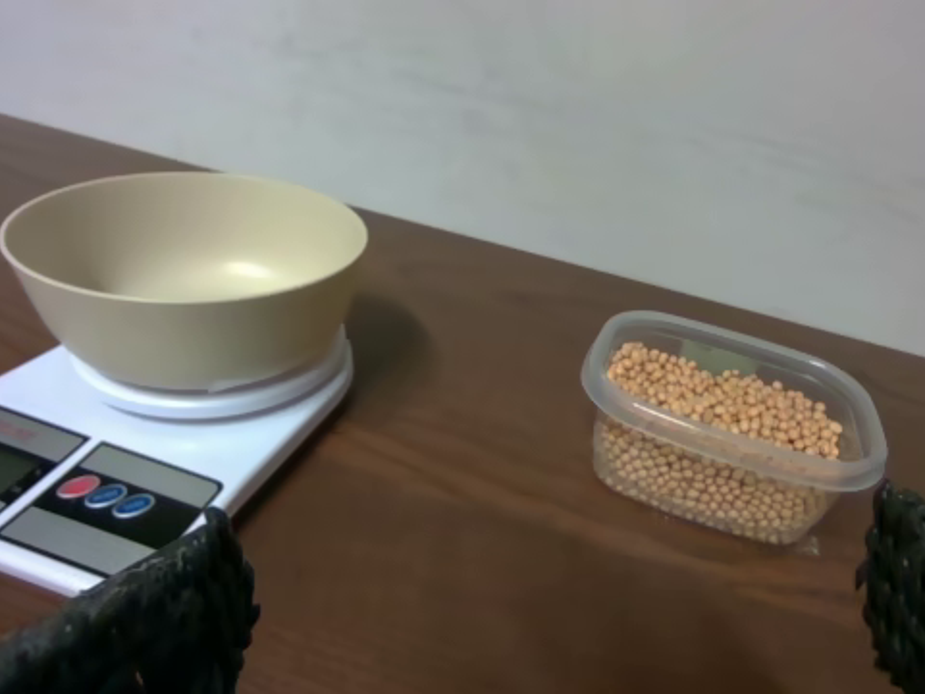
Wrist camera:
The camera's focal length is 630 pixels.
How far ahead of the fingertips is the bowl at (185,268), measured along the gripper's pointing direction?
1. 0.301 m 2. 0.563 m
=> 1. 0.301 m
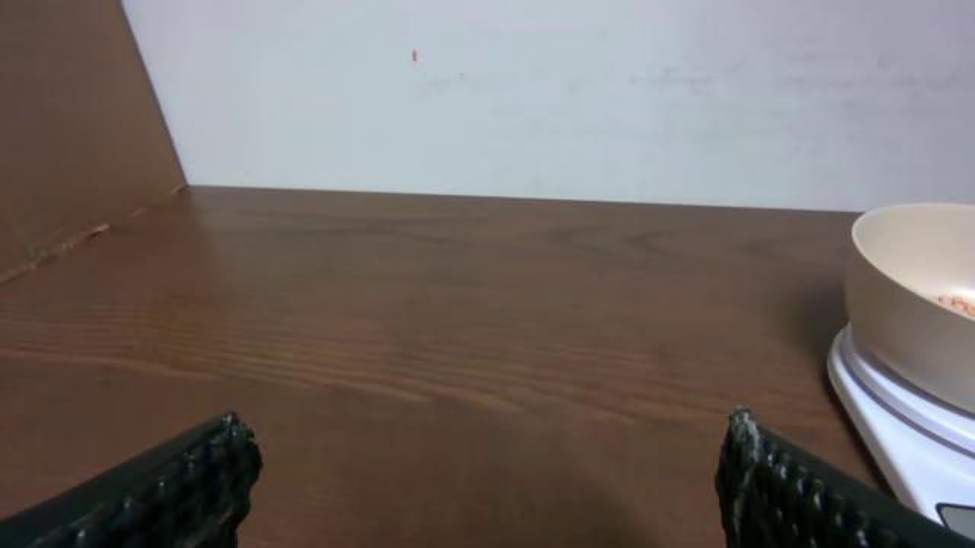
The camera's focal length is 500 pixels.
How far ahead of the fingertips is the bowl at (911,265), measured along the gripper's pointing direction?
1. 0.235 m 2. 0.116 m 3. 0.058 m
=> 1. 0.235 m
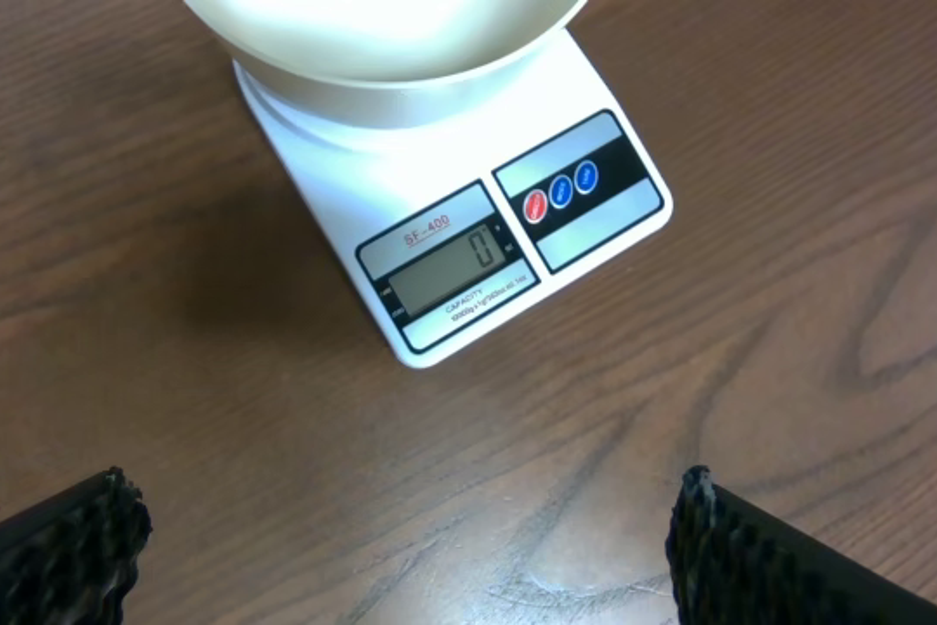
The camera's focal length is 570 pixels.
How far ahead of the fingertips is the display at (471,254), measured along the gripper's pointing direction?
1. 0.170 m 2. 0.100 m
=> 1. 0.170 m
